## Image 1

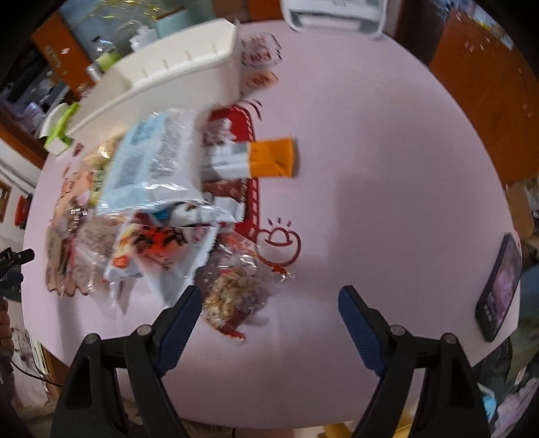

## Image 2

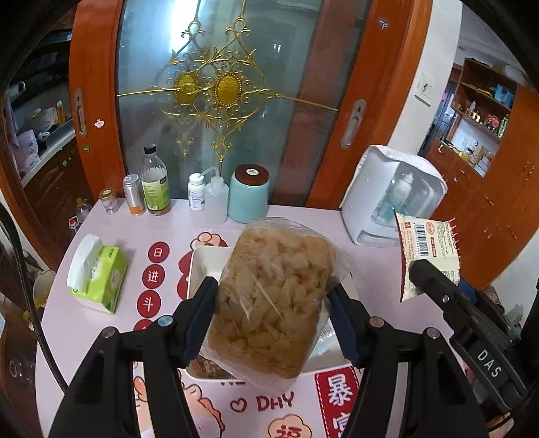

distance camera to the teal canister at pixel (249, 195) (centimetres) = 51
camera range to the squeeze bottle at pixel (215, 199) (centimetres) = 50
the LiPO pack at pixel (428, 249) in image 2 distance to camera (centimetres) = 13
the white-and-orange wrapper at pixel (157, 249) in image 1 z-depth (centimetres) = 15
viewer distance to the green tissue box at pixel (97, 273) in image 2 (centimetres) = 30
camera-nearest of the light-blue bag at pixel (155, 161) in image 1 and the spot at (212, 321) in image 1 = spot at (212, 321) in image 1
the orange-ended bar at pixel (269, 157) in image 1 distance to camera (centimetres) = 20
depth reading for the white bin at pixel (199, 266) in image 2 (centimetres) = 40
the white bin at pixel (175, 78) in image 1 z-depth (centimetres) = 17
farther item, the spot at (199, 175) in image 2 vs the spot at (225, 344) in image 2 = spot at (199, 175) in image 2
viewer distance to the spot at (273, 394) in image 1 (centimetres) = 15
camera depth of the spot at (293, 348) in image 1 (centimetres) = 16
